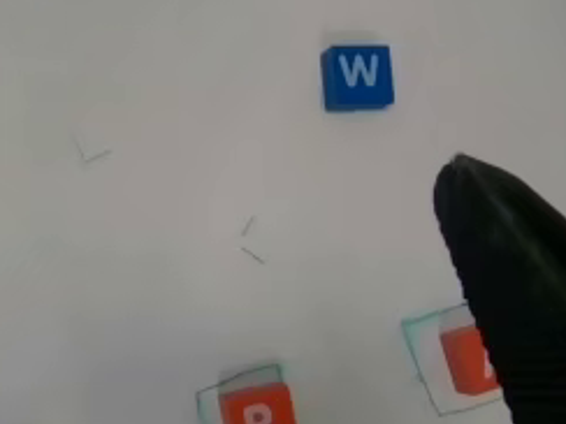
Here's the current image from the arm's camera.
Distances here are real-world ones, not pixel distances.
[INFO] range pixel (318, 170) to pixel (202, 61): 0.078 m
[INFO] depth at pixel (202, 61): 0.369 m
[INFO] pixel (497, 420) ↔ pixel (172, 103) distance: 0.220 m
